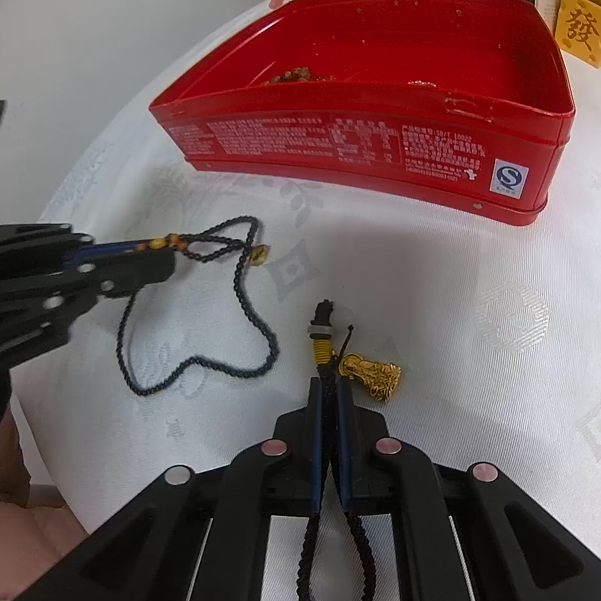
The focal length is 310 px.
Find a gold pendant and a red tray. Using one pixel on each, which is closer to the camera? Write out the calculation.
Gold pendant: at (380, 378), depth ≈ 11.9 cm
Red tray: at (445, 100), depth ≈ 9.0 cm
Comparison: 9.0 < 11.9
Closer to the camera: red tray
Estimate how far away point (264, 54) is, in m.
0.228
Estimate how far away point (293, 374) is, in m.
0.133
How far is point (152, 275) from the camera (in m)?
0.142
